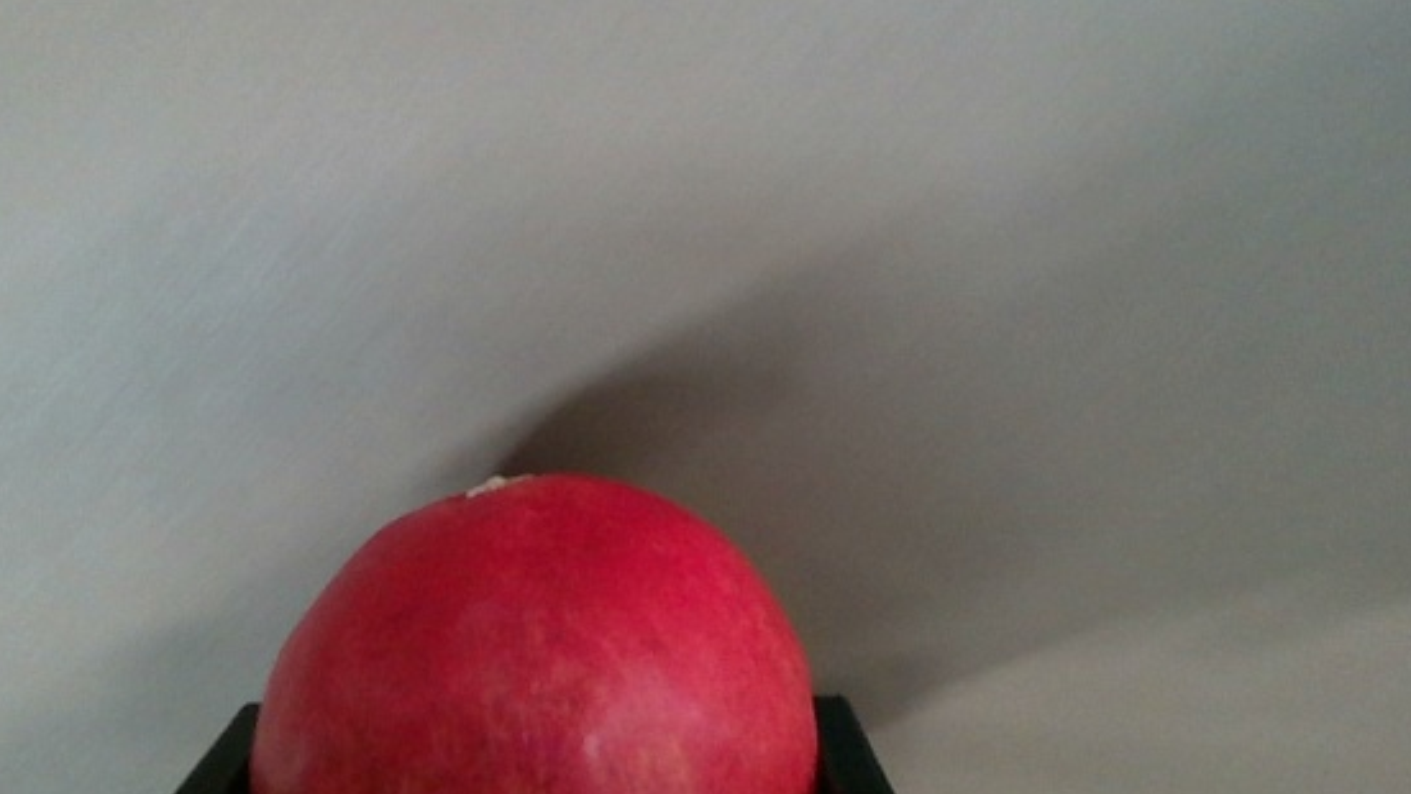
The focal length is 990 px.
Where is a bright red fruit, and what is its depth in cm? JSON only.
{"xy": [536, 741], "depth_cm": 10.2}
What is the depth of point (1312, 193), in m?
0.137
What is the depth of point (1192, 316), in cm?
14.4
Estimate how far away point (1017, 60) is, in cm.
13.7
